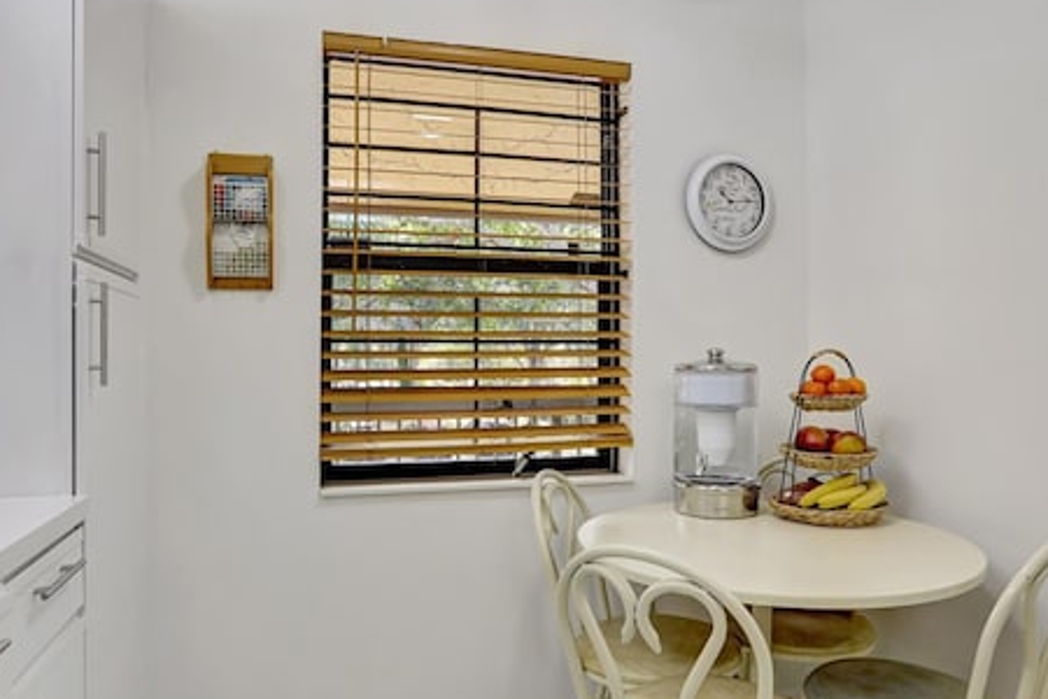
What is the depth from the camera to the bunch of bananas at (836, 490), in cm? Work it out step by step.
Edge pixels: (800, 497), (886, 496)
True size across the line of sight ≈ 23.3 cm
Size in the image = √((886 - 800)² + (497 - 496)²) = 86 px
Focal length ≈ 780 px
Distance from the camera = focal length × true size / size in the image = 780 × 23.3 / 86 = 211.3 cm
